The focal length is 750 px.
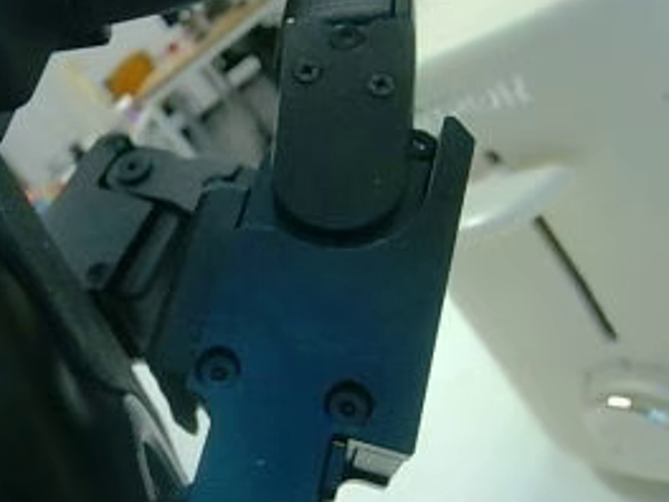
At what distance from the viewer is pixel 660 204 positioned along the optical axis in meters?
0.185

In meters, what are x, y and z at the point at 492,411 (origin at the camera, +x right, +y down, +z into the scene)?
(0.065, 0.068, 0.331)

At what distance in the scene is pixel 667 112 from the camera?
173mm

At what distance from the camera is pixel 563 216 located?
19.7cm

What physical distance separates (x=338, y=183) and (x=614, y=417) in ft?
0.605

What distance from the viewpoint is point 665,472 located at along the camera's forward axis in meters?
0.224

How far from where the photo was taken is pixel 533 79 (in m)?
0.179

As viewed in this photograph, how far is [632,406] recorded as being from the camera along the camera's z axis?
217 mm

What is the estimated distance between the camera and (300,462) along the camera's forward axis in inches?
2.13

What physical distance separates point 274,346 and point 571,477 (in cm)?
24.9

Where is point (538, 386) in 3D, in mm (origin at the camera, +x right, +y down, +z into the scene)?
(62, 42, 247)

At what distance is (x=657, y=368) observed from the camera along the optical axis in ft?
0.701

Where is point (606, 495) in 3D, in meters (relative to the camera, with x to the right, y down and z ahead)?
(0.088, 0.081, 0.266)

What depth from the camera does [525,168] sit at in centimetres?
19.3
